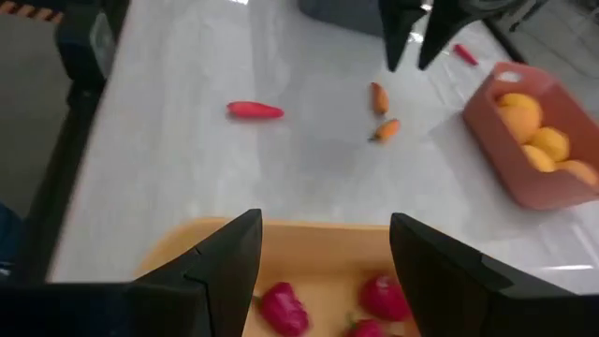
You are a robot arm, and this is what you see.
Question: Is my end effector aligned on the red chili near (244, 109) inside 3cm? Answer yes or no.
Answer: no

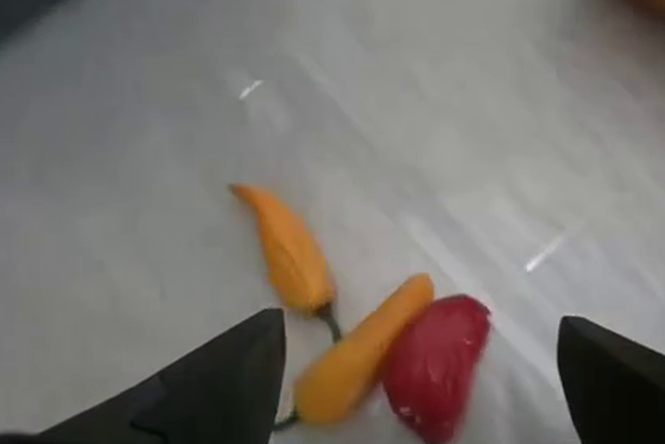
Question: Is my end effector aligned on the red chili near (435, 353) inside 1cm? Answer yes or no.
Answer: no

